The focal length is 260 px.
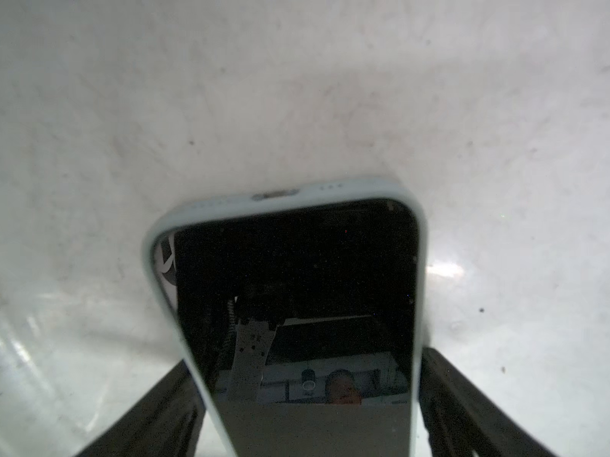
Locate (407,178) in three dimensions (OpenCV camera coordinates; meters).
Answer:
(0.025, -0.012, 0.062)

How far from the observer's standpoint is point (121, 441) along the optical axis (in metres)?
0.059

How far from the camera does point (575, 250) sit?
71mm

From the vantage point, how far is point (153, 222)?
0.067 metres

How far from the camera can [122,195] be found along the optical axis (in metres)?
0.063

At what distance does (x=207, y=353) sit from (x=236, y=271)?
2.7 centimetres

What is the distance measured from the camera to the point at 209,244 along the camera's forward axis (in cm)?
6.4

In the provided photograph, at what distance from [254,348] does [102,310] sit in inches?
1.95

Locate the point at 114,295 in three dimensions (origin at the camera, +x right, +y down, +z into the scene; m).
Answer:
(-0.058, 0.019, 0.078)

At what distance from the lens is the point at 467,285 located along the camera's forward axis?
0.076 metres

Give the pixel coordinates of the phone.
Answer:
(291,277)

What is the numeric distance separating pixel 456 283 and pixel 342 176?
0.047m

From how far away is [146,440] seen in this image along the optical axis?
2.52 inches

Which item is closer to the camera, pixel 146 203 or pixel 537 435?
pixel 146 203

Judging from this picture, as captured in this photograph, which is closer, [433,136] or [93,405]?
[433,136]

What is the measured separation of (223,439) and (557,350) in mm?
119

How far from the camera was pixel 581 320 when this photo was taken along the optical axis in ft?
0.270

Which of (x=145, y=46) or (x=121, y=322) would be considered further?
(x=121, y=322)
